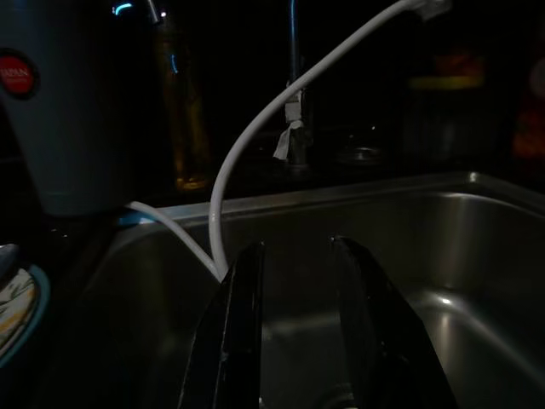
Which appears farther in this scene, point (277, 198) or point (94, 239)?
point (277, 198)

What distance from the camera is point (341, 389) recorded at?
1.377 ft

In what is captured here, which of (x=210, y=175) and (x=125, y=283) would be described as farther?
(x=210, y=175)

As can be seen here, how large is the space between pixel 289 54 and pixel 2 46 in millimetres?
310

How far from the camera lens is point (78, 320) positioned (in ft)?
0.942

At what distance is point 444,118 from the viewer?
1.650ft

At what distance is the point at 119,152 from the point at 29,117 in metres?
0.092

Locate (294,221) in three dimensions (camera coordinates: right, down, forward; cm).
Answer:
(2.9, 2.9, 46.6)

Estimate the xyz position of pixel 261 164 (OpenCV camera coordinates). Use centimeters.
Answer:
(-1.7, -5.4, 53.8)

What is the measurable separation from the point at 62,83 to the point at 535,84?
0.580 metres

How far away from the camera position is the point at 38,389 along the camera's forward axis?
0.221 m

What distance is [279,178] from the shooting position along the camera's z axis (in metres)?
0.495

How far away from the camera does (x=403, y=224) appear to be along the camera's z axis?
0.489 metres

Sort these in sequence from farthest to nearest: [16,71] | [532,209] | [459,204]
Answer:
[459,204] → [532,209] → [16,71]

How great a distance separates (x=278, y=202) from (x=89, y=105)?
251 millimetres

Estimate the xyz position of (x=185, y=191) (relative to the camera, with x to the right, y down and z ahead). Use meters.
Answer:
(-0.119, -0.011, 0.467)

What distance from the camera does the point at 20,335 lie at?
0.184m

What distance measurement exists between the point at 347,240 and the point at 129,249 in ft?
1.152

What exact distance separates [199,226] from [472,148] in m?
0.426

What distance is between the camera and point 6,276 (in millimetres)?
236

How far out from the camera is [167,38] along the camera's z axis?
40.1 centimetres

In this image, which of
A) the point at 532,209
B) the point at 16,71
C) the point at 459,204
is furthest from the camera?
the point at 459,204
